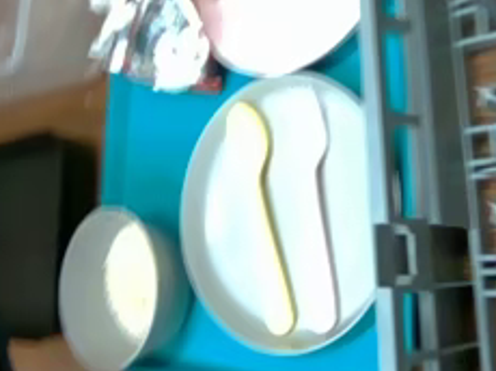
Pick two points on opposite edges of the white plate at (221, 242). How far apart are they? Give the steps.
True size ≈ 18.5 cm
Opposite edges: (267, 80), (283, 351)
Apparent size = √((283 - 267)² + (351 - 80)²) = 271 px
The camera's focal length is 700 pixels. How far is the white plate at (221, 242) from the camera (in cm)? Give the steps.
Depth = focal length · true size / apparent size = 700 · 18.5 / 271 = 47.8 cm
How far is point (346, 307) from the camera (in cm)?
44.4
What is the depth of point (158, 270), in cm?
50.1
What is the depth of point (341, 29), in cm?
47.5
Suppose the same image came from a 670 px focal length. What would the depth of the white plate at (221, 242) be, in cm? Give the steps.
Depth = focal length · true size / apparent size = 670 · 18.5 / 271 = 45.7 cm
